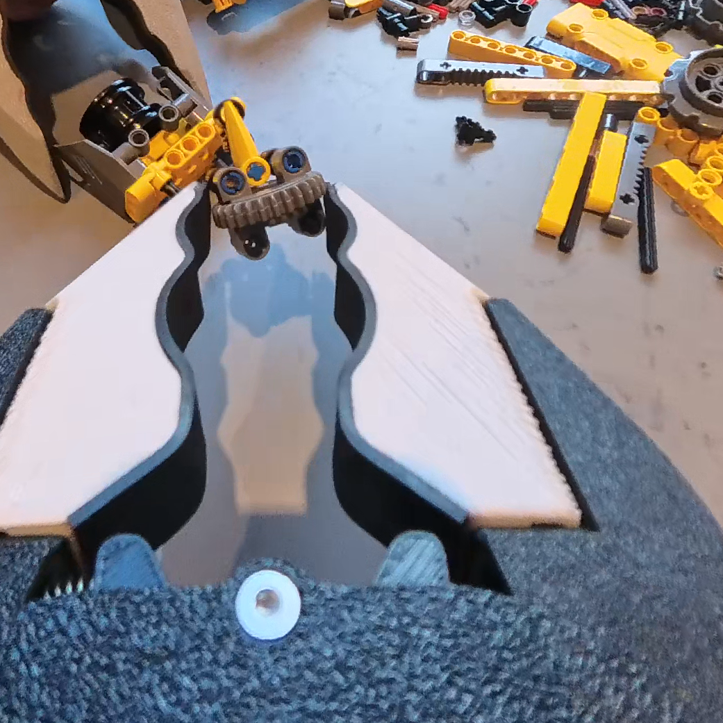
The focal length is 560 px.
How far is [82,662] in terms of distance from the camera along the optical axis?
5.1 cm

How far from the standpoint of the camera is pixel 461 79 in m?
0.237

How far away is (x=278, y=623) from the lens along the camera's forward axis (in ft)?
0.191

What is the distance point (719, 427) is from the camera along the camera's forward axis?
0.624 ft

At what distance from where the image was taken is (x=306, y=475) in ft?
0.571

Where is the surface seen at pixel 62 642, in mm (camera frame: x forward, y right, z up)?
(51, -27, -24)

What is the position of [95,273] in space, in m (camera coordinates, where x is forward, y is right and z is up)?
(0.094, -0.049, 0.016)

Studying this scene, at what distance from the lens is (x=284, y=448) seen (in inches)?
6.95

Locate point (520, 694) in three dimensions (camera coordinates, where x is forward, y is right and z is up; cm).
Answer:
(5.6, 1.2, -2.6)

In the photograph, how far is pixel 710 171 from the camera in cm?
21.4

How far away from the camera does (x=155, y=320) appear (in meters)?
0.087

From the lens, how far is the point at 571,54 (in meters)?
0.243
